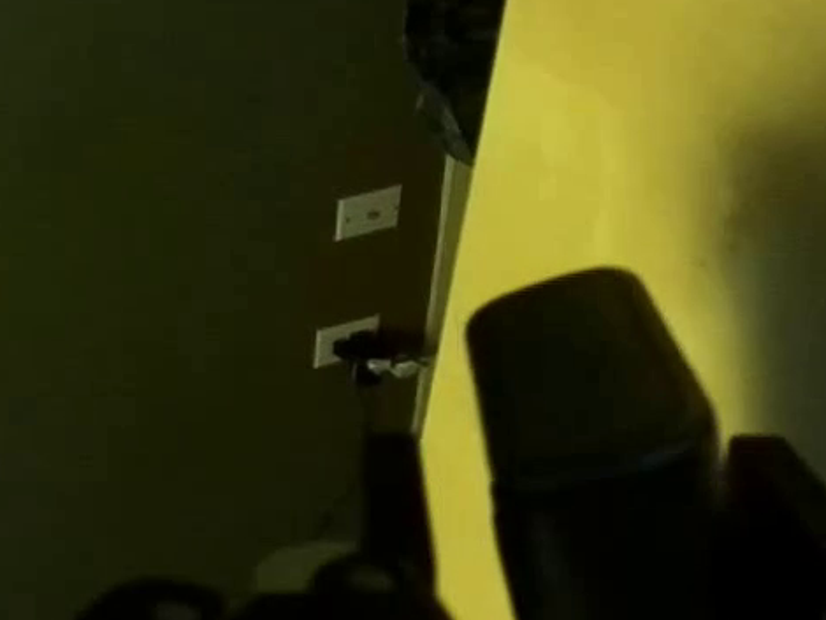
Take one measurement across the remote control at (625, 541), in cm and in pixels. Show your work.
Physical span ≈ 2.7 cm
Edge pixels: (501, 561), (720, 526)
Apparent span = √((720 − 501)² + (561 − 526)²) = 222 px
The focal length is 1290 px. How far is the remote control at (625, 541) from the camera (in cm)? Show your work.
Distance = focal length × physical span ÷ apparent span = 1290 × 2.7 ÷ 222 = 15.7 cm
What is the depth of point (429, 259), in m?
2.04
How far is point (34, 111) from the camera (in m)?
1.59
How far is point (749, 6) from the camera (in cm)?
19.8
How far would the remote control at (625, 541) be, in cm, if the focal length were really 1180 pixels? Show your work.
Distance = focal length × physical span ÷ apparent span = 1180 × 2.7 ÷ 222 = 14.4 cm
